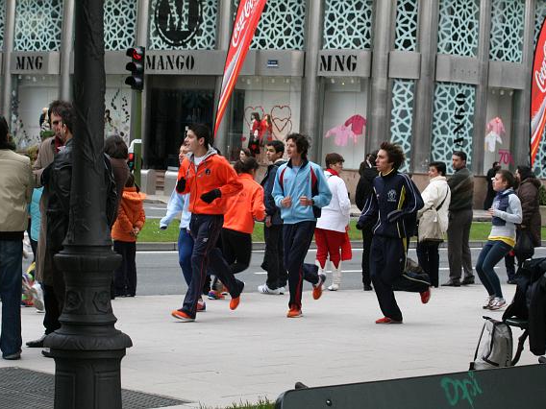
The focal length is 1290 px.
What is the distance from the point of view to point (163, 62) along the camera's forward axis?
4642cm

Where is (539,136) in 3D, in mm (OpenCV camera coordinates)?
(5127, -1303, 24847)

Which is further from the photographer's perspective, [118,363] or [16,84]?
[16,84]

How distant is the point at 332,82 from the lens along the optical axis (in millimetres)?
44664

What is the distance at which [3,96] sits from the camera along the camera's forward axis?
5118cm

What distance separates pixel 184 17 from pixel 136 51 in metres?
19.0

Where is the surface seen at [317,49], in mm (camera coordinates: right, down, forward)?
(1526, -5299, 44100)

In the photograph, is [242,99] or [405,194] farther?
[242,99]

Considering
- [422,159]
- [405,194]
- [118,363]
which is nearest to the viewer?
[118,363]

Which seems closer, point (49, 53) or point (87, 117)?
point (87, 117)

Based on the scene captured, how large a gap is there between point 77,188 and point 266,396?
288 cm

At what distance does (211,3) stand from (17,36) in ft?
31.0

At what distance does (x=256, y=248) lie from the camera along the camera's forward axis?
85.6ft

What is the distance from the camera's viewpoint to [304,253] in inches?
556

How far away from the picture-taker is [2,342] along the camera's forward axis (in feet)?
33.1

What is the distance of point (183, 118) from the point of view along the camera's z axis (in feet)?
155

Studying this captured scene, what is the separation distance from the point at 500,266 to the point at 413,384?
19.6m

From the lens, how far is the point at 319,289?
15.8 meters

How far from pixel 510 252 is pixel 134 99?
97.5ft

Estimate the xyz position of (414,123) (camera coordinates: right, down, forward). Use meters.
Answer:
(4.79, -2.74, 43.64)

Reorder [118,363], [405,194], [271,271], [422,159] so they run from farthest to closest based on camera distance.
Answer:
[422,159], [271,271], [405,194], [118,363]

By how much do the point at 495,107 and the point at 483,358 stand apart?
126 feet

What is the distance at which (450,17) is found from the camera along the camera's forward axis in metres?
44.2
